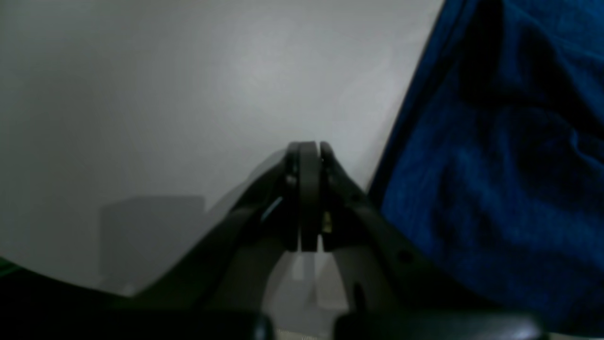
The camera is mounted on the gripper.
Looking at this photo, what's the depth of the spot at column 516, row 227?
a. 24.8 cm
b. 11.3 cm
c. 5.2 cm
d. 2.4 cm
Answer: b
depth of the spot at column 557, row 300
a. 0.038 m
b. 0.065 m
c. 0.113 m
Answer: c
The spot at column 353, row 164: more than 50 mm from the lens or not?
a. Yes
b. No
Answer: a
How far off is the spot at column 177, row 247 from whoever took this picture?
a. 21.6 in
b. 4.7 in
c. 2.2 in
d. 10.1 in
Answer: b
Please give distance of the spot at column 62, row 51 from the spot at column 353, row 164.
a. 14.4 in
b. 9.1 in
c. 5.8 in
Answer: c
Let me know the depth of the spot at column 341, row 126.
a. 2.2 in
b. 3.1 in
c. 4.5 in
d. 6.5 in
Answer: c
